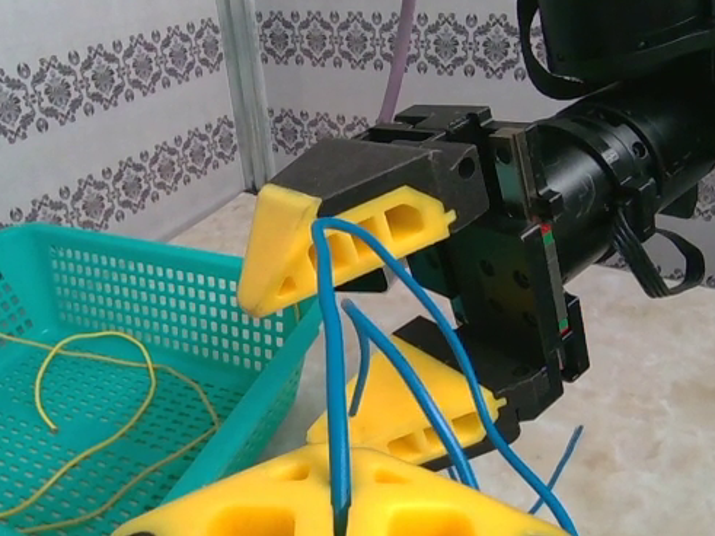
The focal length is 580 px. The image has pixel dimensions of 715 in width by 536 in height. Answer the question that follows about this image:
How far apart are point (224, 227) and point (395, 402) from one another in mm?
585

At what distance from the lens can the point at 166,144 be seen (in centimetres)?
73.4

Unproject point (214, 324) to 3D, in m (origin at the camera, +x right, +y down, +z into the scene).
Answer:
(-0.121, 0.048, 0.482)

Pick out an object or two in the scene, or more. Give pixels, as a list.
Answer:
- blue cable [334, 350]

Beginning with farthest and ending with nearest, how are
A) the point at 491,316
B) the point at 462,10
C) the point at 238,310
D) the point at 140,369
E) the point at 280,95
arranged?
the point at 280,95, the point at 462,10, the point at 140,369, the point at 238,310, the point at 491,316

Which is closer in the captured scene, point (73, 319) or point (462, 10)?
point (73, 319)

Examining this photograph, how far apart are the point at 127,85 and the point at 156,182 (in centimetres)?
12.7

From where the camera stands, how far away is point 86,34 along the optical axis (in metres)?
0.603

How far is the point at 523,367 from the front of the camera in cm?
19.9

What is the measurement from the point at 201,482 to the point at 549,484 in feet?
0.781

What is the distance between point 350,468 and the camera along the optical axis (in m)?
0.079

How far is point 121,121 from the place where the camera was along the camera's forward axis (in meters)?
0.668

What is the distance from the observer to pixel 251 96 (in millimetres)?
820

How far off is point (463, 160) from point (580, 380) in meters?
0.373

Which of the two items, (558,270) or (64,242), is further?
(64,242)

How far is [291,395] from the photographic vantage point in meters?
0.438

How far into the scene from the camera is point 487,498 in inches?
2.92

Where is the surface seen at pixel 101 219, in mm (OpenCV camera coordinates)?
(-306, -58, 671)
